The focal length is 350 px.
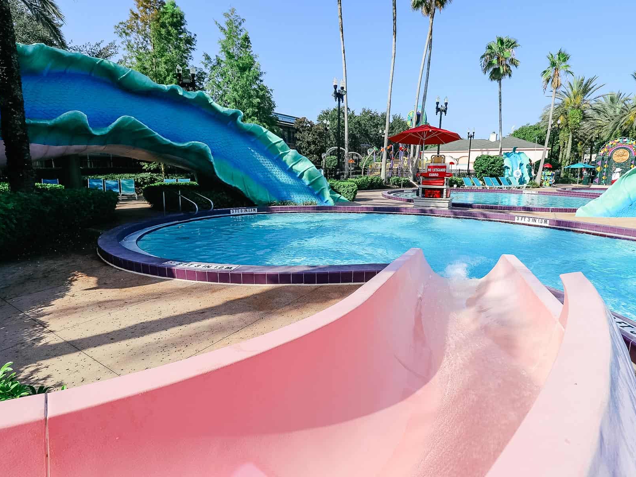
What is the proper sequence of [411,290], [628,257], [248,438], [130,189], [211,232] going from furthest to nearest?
[130,189], [211,232], [628,257], [411,290], [248,438]

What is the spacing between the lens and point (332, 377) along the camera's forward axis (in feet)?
7.15

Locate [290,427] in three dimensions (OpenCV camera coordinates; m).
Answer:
(-0.15, 1.03, 1.91)

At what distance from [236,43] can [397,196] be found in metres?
18.0

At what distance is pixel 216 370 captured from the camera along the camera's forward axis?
1644 millimetres

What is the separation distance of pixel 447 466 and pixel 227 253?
24.9 ft

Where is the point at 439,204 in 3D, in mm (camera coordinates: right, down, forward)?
(5598, -1548, 16041)

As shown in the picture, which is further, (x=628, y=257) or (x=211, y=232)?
(x=211, y=232)

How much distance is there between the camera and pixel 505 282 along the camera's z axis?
171 inches

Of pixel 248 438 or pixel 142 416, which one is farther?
pixel 248 438

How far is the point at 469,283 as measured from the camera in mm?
5380

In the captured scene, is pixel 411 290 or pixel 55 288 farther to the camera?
pixel 55 288

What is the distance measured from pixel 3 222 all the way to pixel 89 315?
365 cm

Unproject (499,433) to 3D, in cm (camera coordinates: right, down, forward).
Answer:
(113, 121, 216)

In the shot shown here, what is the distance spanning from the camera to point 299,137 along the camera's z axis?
42267 mm

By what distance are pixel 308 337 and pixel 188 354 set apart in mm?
1636

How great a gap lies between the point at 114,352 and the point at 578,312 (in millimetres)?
3561

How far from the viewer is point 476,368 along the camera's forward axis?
112 inches

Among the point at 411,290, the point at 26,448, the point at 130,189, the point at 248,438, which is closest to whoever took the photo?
the point at 26,448

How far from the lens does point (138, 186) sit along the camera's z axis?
22.4m

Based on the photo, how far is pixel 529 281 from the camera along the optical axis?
12.2ft

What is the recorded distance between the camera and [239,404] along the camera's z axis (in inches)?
67.7

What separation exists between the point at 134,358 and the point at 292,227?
932cm
